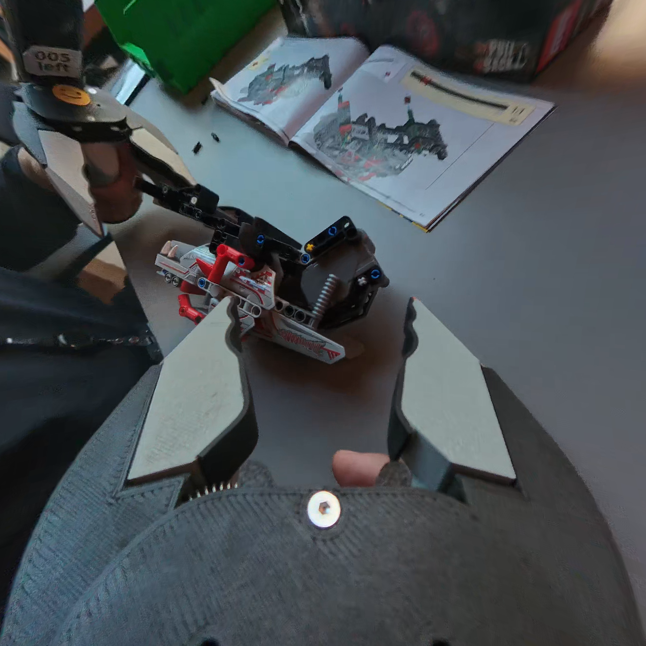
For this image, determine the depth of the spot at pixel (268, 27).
Roughly 16.0 inches.

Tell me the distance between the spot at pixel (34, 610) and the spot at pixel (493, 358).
Roughly 7.2 inches.

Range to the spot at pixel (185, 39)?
Roughly 15.1 inches.

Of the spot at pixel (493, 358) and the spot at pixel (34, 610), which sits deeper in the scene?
The spot at pixel (493, 358).

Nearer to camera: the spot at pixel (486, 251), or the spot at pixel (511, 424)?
The spot at pixel (511, 424).

